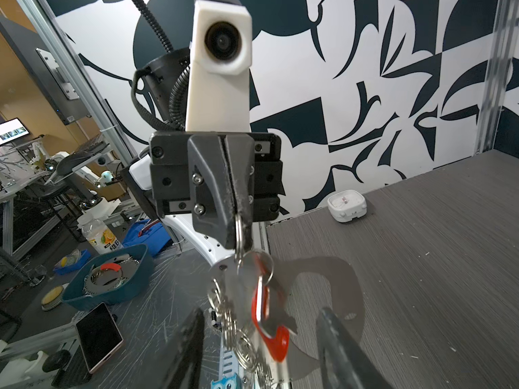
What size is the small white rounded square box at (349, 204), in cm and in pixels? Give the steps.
Physical span ≈ 9.6 cm
Opposite edges: (330, 212), (364, 198)
Apparent span = sqrt((364 - 330)^2 + (212 - 198)^2) = 37 px
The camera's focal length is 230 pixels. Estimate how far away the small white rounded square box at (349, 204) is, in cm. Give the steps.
Distance = focal length * physical span / apparent span = 230 * 9.6 / 37 = 59.7 cm
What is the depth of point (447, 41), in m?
0.59
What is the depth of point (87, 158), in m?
0.63
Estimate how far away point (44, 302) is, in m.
2.03
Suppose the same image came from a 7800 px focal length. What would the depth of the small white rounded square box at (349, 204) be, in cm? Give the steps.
Distance = focal length * physical span / apparent span = 7800 * 9.6 / 37 = 2023.8 cm
